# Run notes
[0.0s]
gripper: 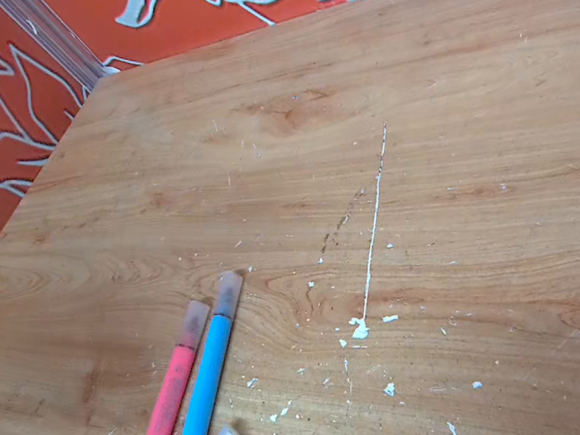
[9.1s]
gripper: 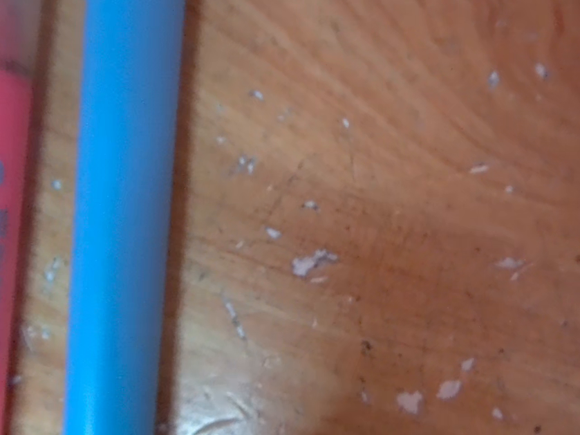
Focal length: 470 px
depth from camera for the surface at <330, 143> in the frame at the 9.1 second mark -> 91 millimeters
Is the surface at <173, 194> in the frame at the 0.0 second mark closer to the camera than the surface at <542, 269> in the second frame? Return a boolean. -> False
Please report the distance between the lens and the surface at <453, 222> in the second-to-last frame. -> 297 millimeters
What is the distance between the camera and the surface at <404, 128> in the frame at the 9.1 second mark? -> 88 millimeters
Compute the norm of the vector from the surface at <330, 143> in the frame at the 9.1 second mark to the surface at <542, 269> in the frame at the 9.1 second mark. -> 47 millimeters
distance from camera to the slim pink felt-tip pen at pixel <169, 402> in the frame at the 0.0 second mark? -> 333 millimeters
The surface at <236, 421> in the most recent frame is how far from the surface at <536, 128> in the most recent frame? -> 80 millimeters
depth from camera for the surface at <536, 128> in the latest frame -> 83 millimeters
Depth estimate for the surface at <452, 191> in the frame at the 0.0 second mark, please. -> 312 millimeters
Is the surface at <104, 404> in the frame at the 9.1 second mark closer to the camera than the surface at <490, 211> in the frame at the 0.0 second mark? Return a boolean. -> True
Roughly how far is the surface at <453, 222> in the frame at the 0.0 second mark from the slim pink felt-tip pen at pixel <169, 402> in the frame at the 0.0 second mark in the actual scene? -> 229 millimeters
